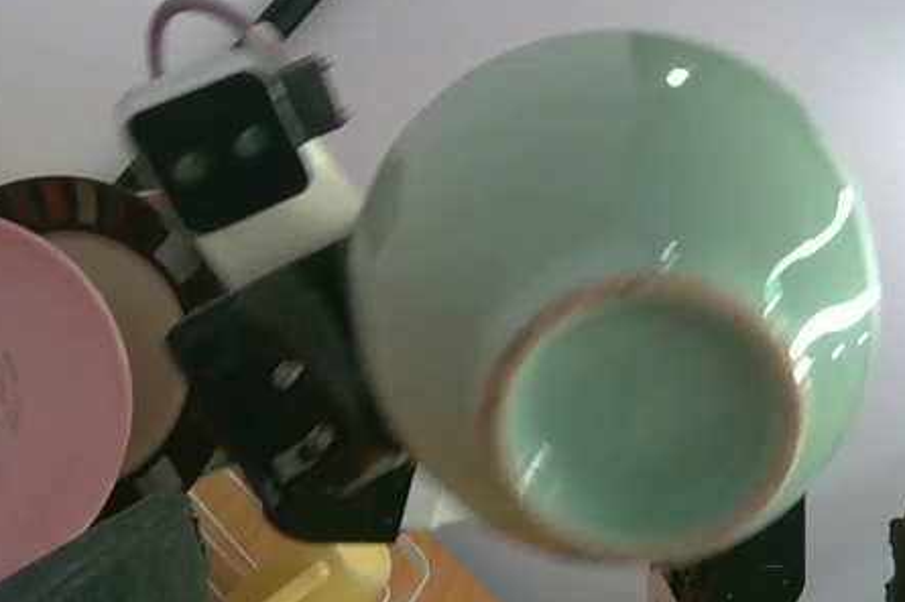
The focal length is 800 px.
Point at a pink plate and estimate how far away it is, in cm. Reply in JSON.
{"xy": [7, 360], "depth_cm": 43.0}
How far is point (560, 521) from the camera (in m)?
0.129
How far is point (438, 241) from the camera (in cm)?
14.6
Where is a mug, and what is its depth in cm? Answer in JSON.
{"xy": [613, 271], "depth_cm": 12.3}
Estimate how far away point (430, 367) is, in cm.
14.2
